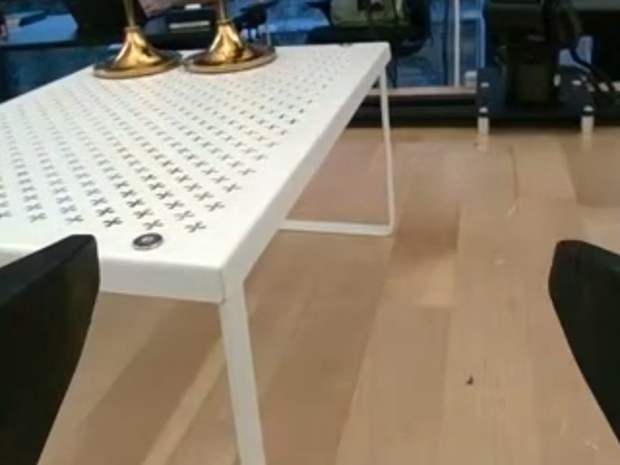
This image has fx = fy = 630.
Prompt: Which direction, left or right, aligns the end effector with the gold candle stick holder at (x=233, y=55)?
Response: Left.

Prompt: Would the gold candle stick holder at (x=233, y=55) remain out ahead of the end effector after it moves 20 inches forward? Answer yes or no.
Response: No.

